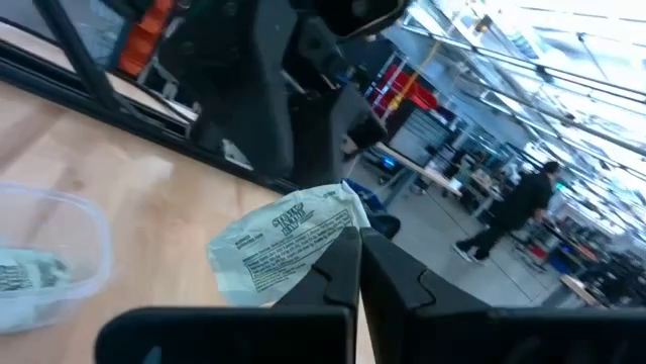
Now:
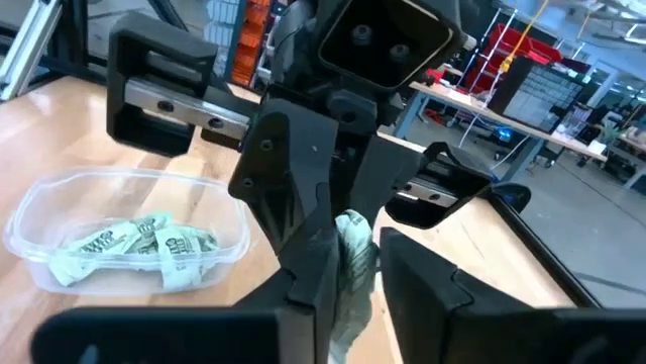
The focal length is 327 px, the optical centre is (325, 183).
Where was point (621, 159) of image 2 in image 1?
[471, 194]
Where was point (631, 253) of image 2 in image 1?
[471, 271]
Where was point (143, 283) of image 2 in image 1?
out of view
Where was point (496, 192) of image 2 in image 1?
[373, 221]
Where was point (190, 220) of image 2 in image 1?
[32, 241]
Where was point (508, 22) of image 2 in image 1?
[400, 65]
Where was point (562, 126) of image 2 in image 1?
[433, 163]
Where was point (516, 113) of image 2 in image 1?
[399, 147]
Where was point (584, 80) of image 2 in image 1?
[451, 128]
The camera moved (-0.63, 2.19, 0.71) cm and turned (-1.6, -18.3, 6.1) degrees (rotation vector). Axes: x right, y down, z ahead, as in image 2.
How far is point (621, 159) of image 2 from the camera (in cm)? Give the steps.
Same point in image 1: (471, 194)
Lens distortion: small
Without the rotation = (471, 194) rotated by (1.6, 18.3, -6.1) degrees = (623, 161)
Parallax in x = 623 - 621 = 2 px, too small to triangulate
Estimated depth: about 398.4 cm
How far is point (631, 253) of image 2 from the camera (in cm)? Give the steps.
Same point in image 1: (471, 271)
Lens distortion: small
Without the rotation = (471, 271) rotated by (1.6, 18.3, -6.1) degrees = (632, 255)
Parallax in y = 255 - 253 = 2 px, too small to triangulate
Estimated depth: about 295.4 cm
